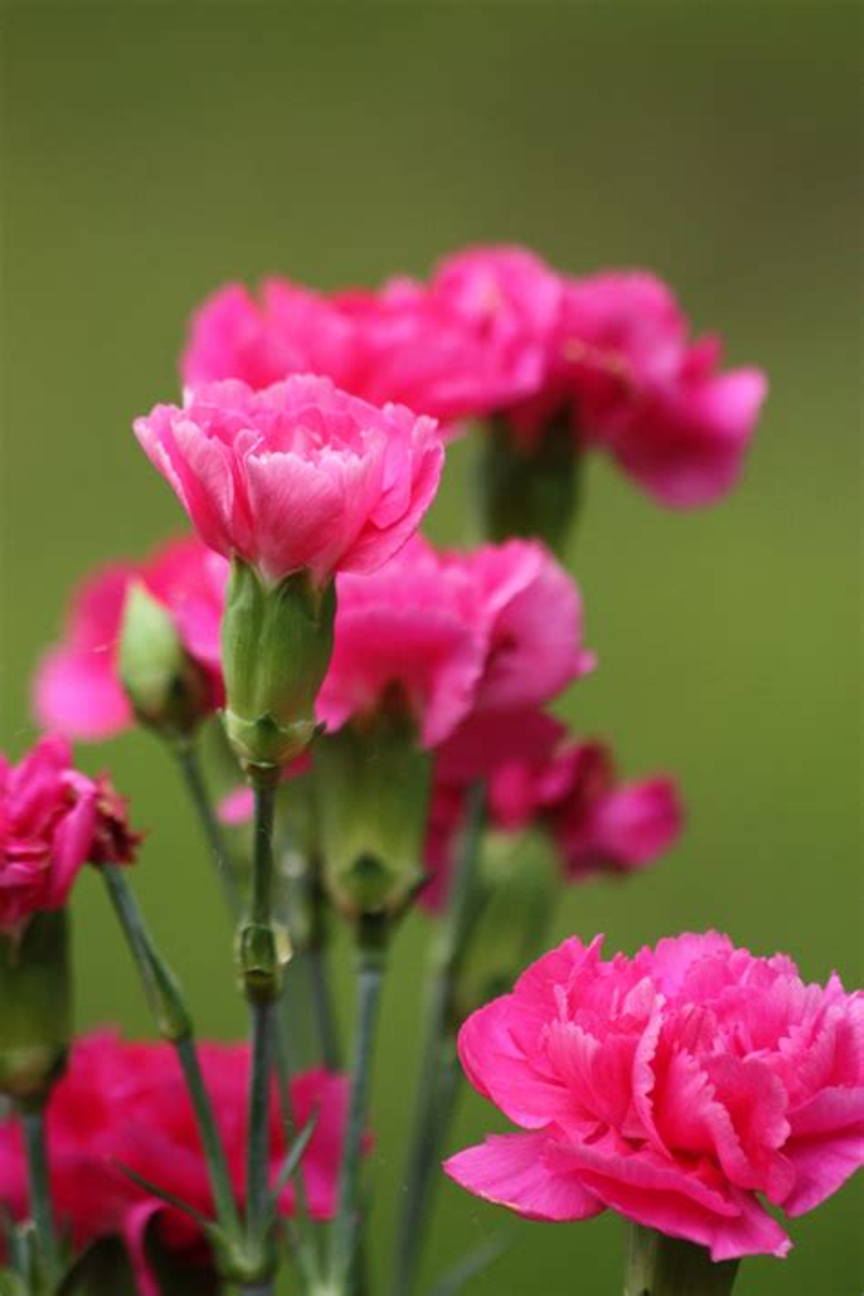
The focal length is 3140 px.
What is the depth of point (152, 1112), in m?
0.444
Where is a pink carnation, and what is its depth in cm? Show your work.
Pixel: (296, 473)
Edge pixels: (139, 440), (431, 498)
Apparent span = sqrt((431 - 139)**2 + (498 - 440)**2) = 298 px
Physical span ~ 3.7 cm
Distance from the camera = focal length * physical span / apparent span = 3140 * 3.7 / 298 = 39.0 cm
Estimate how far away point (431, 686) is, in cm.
44.8
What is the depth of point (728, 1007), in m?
0.375
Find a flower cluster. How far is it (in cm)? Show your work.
Pixel: (511, 358)
Edge pixels: (205, 308), (757, 401)
Apparent span = sqrt((757 - 205)**2 + (401 - 308)**2) = 560 px
Physical span ~ 9.2 cm
Distance from the camera = focal length * physical span / apparent span = 3140 * 9.2 / 560 = 51.6 cm
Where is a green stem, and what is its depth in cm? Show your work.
Pixel: (174, 1036)
Edge pixels: (112, 864), (236, 1236)
Apparent span = sqrt((236 - 112)**2 + (1236 - 864)**2) = 392 px
Physical span ~ 5.2 cm
Distance from the camera = focal length * physical span / apparent span = 3140 * 5.2 / 392 = 41.7 cm
